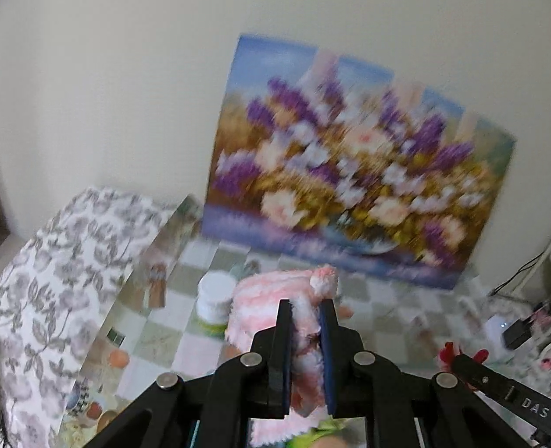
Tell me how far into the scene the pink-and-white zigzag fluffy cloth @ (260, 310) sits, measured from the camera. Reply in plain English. Roughly 12.9 cm.
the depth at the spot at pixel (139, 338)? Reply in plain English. The depth is 33.4 cm.
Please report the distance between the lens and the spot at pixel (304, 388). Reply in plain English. Depth: 9.6 cm.
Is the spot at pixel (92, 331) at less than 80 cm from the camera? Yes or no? yes
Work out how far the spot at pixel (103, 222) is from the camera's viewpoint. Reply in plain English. Maybe 51.4 cm.
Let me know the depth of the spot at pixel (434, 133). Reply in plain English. 41.7 cm or so.
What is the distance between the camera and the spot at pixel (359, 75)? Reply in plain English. 39.8 cm, roughly.
